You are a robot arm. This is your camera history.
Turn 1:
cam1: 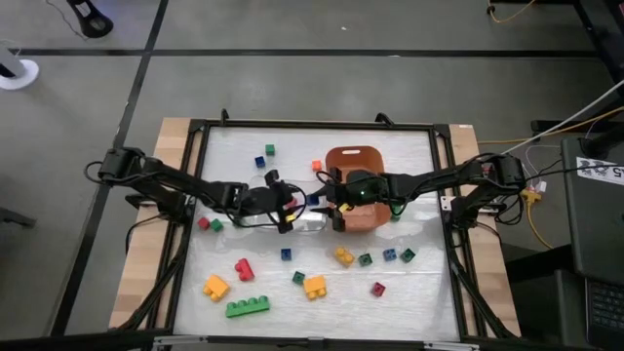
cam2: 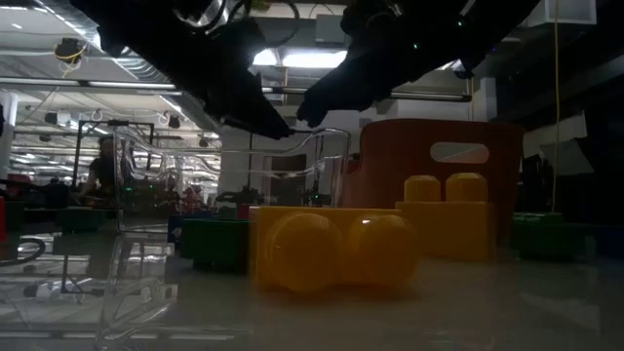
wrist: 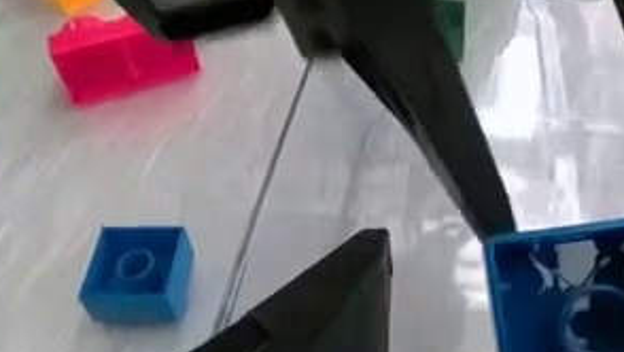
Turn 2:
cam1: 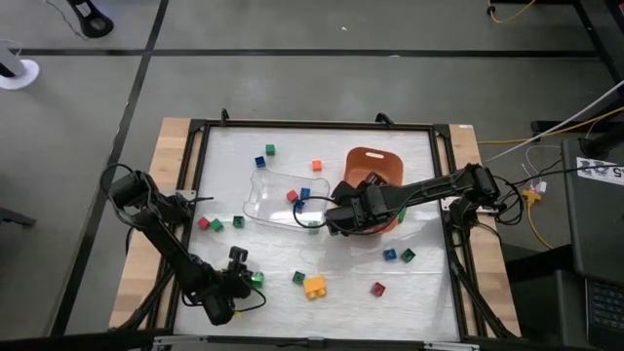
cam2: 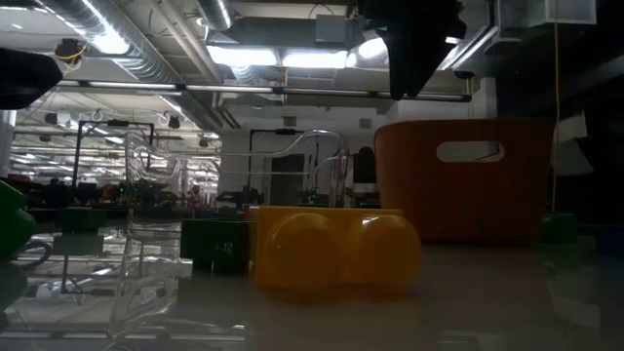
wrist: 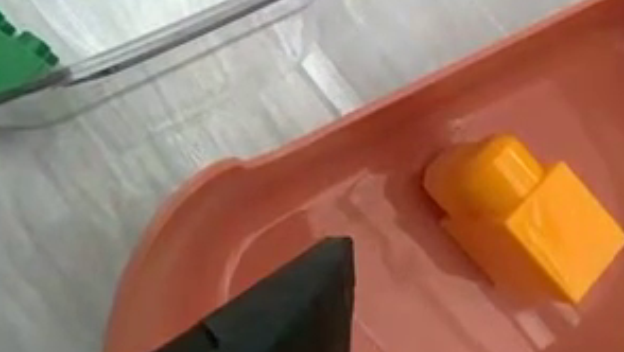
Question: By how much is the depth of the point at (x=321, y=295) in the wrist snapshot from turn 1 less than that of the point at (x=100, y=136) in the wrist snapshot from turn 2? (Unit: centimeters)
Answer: 18.4 centimeters

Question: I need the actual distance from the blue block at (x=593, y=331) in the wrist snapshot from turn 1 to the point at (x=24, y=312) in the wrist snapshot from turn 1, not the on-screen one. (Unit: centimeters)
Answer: 24.7 centimeters

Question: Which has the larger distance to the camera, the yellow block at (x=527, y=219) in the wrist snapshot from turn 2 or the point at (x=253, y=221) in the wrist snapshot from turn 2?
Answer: The point at (x=253, y=221) in the wrist snapshot from turn 2

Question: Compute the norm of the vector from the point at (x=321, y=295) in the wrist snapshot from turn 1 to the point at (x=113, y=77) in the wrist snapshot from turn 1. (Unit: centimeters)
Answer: 30.5 centimeters

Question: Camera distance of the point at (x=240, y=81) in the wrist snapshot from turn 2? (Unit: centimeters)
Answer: 27.4 centimeters

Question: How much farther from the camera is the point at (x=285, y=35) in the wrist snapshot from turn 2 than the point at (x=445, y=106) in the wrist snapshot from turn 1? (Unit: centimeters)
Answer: 13.7 centimeters

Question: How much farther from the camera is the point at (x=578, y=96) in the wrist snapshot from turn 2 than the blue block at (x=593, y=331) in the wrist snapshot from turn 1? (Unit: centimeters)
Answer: 19.5 centimeters

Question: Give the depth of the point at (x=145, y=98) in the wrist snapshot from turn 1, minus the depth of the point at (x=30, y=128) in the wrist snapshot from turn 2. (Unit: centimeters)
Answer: 10.7 centimeters

